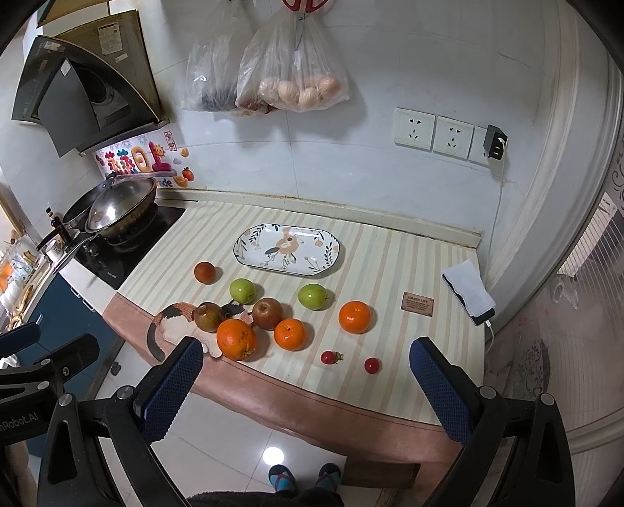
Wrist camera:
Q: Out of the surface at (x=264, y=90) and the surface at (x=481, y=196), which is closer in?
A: The surface at (x=264, y=90).
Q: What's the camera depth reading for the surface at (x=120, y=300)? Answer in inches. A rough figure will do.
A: 22 inches.
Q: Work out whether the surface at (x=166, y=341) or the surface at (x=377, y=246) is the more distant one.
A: The surface at (x=377, y=246).
